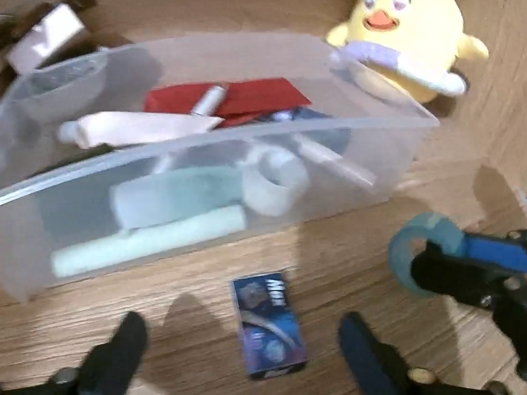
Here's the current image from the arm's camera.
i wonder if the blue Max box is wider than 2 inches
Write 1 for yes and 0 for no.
0

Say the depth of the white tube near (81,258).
5.3 inches

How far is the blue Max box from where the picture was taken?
5.0 inches

